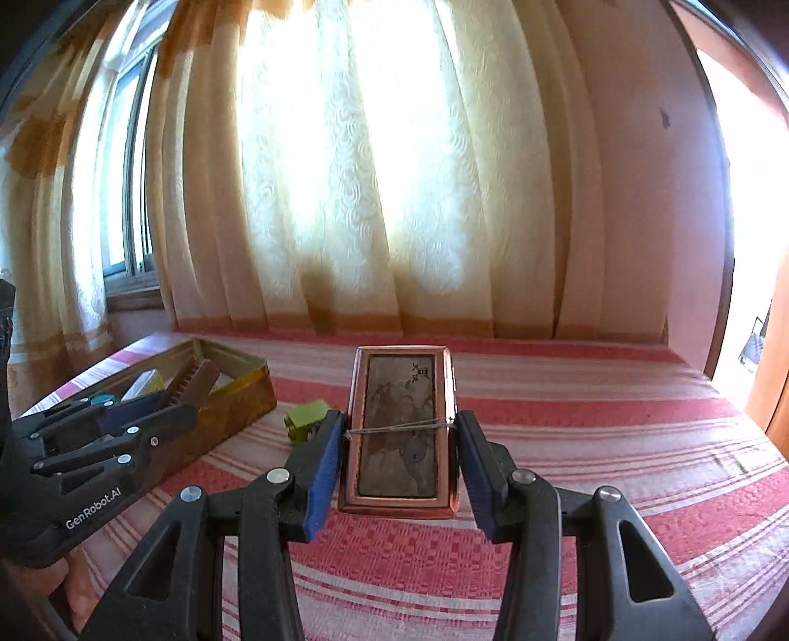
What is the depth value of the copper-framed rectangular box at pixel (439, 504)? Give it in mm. Around 91 mm.
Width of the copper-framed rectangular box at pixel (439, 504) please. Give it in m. Around 0.038 m across.
